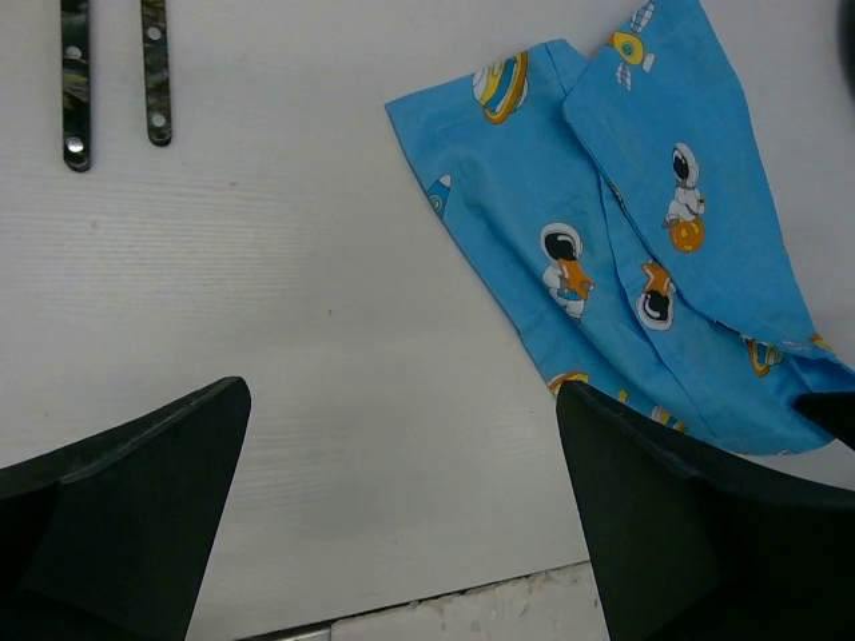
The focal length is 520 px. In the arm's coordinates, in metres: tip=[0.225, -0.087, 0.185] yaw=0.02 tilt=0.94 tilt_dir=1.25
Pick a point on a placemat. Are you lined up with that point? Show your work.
Placemat: pixel (641, 267)
Spot straight below the gripper: (291, 350)
Gap right in the picture ≈ 0.262 m
Gap up in the picture ≈ 0.059 m
Picture right, in the arm's axes = (cos(yaw), sin(yaw)) = (cos(0.02), sin(0.02)) = (1.000, 0.020)
Picture up, in the arm's axes = (-sin(yaw), cos(yaw)) = (-0.020, 1.000)
Move = gap right × picture right + gap up × picture up = 0.262 × (1.000, 0.020) + 0.059 × (-0.020, 1.000) = (0.261, 0.064) m
New position = tip + move = (0.225, -0.087) + (0.261, 0.064) = (0.486, -0.023) m
Length of the move = √(0.261² + 0.064²) = 0.269 m
Lined up (within 0.02 m)? 0.269 ≥ 0.02, so no
